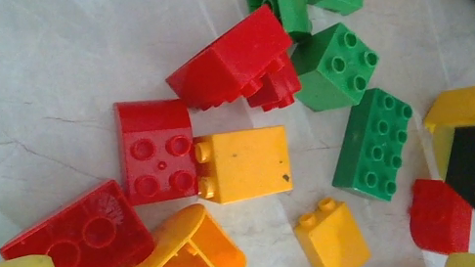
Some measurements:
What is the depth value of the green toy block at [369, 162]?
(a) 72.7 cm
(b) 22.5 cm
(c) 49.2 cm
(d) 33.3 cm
(b)
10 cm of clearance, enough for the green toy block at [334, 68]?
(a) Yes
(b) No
(a)
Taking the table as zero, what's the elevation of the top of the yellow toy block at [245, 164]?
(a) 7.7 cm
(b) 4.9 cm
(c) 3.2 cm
(c)
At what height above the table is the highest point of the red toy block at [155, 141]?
2.5 cm
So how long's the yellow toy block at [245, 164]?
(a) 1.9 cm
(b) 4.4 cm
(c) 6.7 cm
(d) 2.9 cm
(b)
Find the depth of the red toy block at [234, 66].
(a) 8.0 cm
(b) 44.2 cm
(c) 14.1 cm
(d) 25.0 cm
(c)
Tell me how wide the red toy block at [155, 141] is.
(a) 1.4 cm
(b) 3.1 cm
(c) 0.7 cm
(b)
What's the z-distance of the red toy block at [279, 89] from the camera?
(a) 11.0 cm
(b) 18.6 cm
(b)
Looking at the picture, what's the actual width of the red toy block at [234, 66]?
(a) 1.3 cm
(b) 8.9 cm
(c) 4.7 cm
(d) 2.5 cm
(d)
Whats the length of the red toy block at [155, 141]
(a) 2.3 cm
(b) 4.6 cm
(b)
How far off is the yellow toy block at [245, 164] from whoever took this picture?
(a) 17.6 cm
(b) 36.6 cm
(a)
